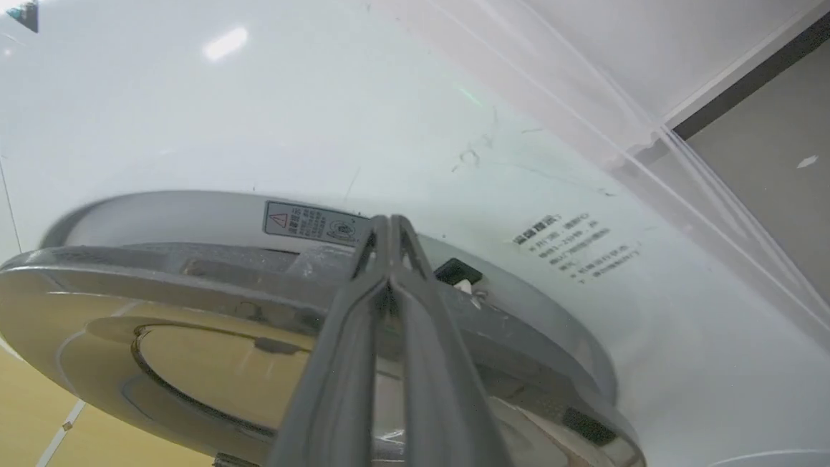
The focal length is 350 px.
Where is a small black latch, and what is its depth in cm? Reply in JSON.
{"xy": [452, 271], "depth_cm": 15.6}
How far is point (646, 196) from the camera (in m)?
0.123
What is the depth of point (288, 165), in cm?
13.6
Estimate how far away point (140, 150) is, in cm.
14.5
